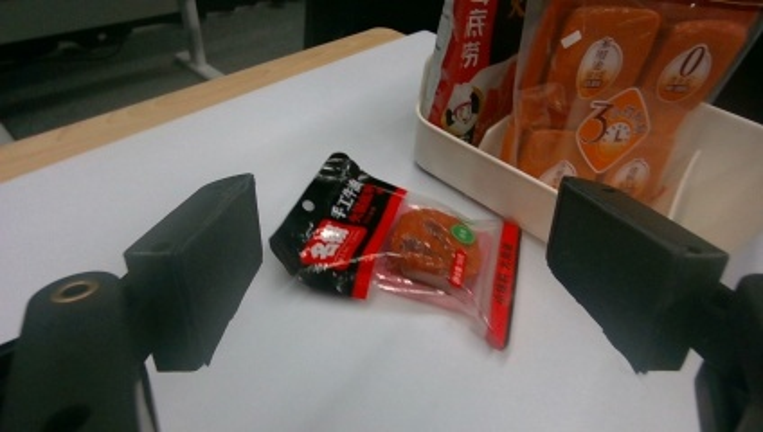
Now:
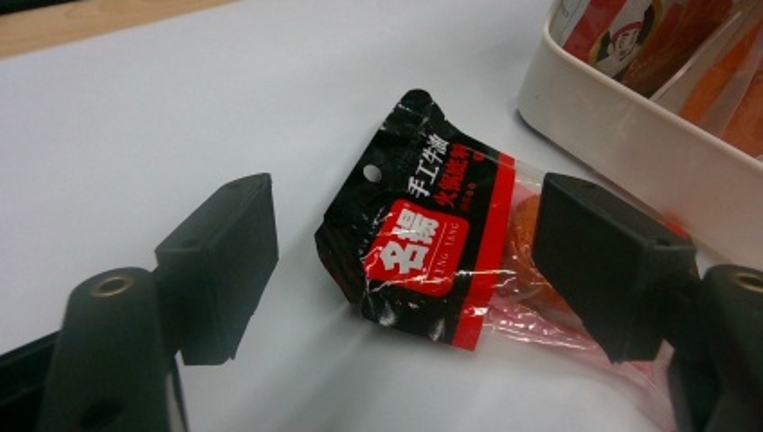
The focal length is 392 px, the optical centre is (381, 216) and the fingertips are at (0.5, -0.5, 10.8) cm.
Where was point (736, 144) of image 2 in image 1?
[526, 171]
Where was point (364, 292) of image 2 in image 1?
[298, 270]
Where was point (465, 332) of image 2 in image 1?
[358, 288]
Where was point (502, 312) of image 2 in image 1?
[380, 275]
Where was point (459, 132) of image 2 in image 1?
[370, 176]
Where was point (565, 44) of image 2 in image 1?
[429, 116]
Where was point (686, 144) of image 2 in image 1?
[502, 173]
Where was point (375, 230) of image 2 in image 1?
[307, 237]
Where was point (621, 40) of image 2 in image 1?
[460, 112]
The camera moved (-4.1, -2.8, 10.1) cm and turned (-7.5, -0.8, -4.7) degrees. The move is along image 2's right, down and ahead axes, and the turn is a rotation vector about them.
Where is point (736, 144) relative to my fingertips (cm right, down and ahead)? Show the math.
Match in image 1: (526, 171)
Lens distortion: small
Without the rotation = (526, 171) rotated by (7.5, 0.8, 4.7) degrees = (541, 130)
Shift in x = 541 - 736 = -195 px
Pixels from centre = 541 - 381 = 160 px
Depth = (focal length × move right - pixels from centre × move ahead) / shift = (392 × (-4.1) - 160 × 10.1) / (-195) = (-1607.2 - 1616) / (-195) = -3223.2 / (-195) = 16.5 cm
Right of the camera ≈ 15.1 cm
Down from the camera ≈ -3.1 cm
From the fingertips = (right, down, depth) - fingertips = (15.1, -3.1, 16.5) - (0.5, -0.5, 10.8) = (14.6, -2.6, 5.7) cm
Would closing now pinch that exact spot? no
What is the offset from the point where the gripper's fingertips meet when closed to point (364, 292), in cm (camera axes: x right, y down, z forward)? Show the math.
Match in image 1: (298, 270)
Lens distortion: small
Without the rotation = (298, 270) rotated by (7.5, 0.8, 4.7) degrees = (302, 212)
Shift in y = 212 - 292 = -80 px
Pixels from centre = 212 - 216 = -4 px
Depth = (focal length × move down - pixels from centre × move ahead) / shift = (392 × (-2.8) - (-4) × 10.1) / (-80) = (-1097.6 - (-40.4)) / (-80) = -1057.2 / (-80) = 13.2 cm
Right of the camera = (x - centre x) × depth / focal length = (364 - 381) × 13.2 / 392 = -0.6 cm
Down from the camera = (y - centre y) × depth / focal length = (292 - 216) × 13.2 / 392 = 2.6 cm
From the fingertips = (right, down, depth) - fingertips = (-0.6, 2.6, 13.2) - (0.5, -0.5, 10.8) = (-1.1, 3.1, 2.4) cm
Would closing now pinch that exact spot? no
